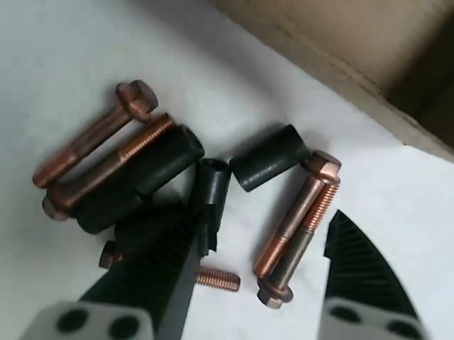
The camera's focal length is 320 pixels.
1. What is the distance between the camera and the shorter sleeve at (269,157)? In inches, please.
Roughly 5.4 inches from the viewpoint.
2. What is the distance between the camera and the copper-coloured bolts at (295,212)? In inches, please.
Roughly 6.0 inches from the viewpoint.
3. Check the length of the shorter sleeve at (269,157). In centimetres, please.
Around 3.3 centimetres long.
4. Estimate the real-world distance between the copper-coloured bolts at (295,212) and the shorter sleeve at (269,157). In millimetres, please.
Straight line: 33 millimetres.
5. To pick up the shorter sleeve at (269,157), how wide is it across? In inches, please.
Just about 0.7 inches.
